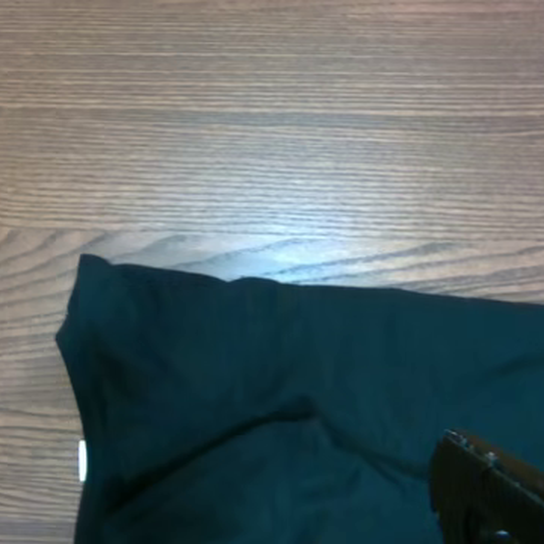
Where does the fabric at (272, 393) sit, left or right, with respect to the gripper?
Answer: right
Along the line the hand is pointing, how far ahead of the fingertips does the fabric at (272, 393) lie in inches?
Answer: 6.9
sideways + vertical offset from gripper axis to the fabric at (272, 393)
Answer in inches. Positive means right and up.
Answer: (1.7, -5.2)
